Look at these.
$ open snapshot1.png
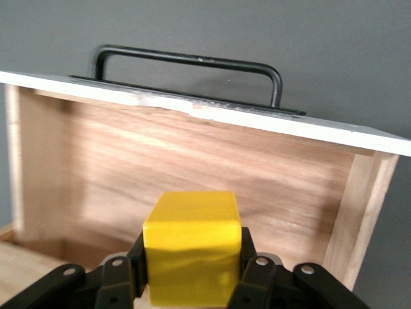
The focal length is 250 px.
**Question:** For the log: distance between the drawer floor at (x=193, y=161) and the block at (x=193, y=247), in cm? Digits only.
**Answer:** 12.4

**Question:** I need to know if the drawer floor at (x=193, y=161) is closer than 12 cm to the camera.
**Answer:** no

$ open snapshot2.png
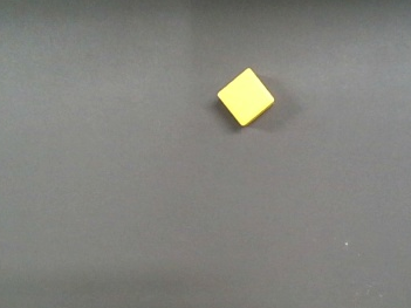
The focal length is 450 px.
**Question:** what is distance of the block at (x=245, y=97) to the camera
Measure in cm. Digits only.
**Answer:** 55.0

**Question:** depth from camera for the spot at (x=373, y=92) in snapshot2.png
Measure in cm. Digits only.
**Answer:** 57.7

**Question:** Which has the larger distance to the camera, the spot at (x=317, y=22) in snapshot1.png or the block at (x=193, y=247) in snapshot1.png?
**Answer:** spot at (x=317, y=22) in snapshot1.png

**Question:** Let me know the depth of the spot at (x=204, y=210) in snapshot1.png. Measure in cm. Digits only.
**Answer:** 14.0

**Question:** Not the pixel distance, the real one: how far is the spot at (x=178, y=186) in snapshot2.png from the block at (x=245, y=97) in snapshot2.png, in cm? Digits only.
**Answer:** 15.5

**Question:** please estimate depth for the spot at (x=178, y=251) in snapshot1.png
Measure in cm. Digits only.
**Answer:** 12.7

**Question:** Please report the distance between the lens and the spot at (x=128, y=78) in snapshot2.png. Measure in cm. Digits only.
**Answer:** 62.0

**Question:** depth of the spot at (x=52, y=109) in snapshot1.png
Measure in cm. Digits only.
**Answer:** 24.5

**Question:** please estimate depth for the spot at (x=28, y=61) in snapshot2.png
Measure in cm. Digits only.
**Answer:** 63.7

